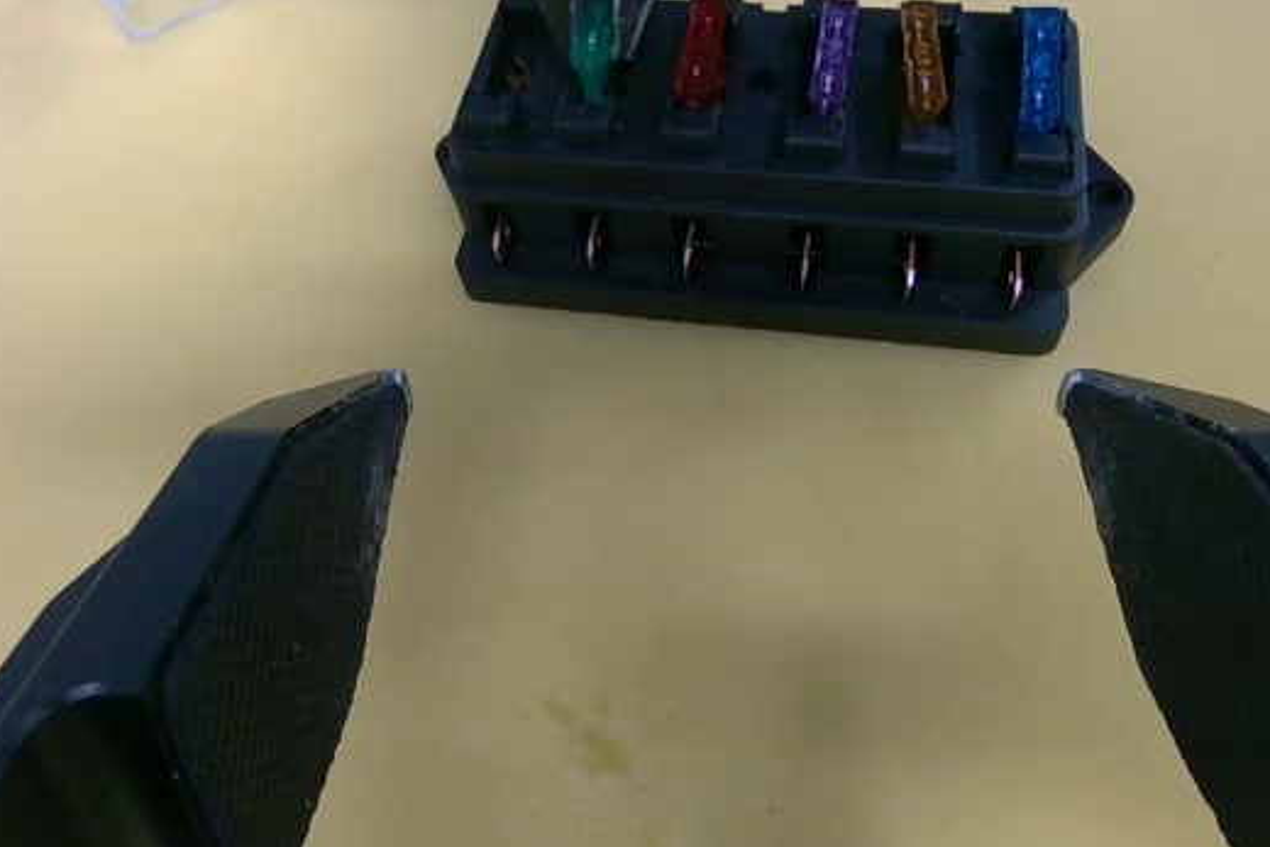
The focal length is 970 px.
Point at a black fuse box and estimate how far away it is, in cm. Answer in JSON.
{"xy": [753, 213], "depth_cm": 13.7}
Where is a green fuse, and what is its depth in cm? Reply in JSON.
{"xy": [594, 35], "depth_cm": 12.8}
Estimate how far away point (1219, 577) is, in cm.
7.5
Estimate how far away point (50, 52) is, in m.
0.201
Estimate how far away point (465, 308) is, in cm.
16.2
